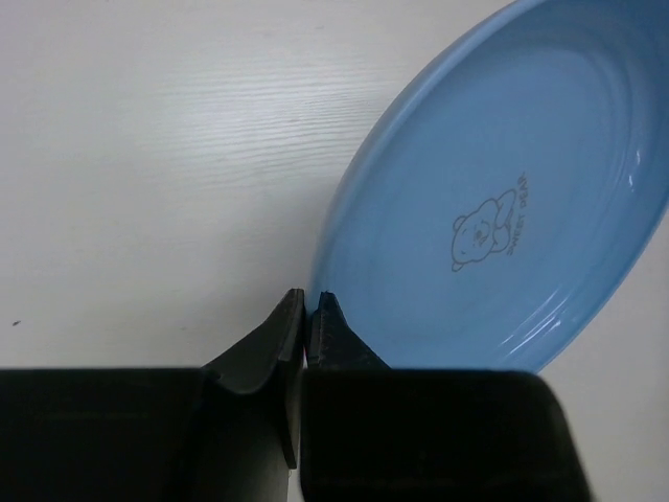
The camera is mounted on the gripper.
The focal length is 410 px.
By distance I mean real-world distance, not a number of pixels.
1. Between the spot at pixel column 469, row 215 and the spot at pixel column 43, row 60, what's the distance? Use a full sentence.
The spot at pixel column 43, row 60 lies at a distance from the spot at pixel column 469, row 215 of about 0.277 m.
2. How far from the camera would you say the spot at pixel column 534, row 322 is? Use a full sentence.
By my estimate, the spot at pixel column 534, row 322 is 0.227 m from the camera.
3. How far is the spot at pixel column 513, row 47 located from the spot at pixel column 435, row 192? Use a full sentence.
From the spot at pixel column 513, row 47 to the spot at pixel column 435, row 192 it is 0.055 m.
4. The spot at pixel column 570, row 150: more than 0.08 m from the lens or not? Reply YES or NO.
YES.
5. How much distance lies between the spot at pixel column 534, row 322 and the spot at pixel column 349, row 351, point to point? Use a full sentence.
From the spot at pixel column 534, row 322 to the spot at pixel column 349, row 351 it is 0.177 m.
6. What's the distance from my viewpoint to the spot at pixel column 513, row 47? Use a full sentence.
The spot at pixel column 513, row 47 appears at a camera distance of 0.138 m.
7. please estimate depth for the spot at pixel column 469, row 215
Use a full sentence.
Along the camera's viewing axis, the spot at pixel column 469, row 215 is 0.173 m out.
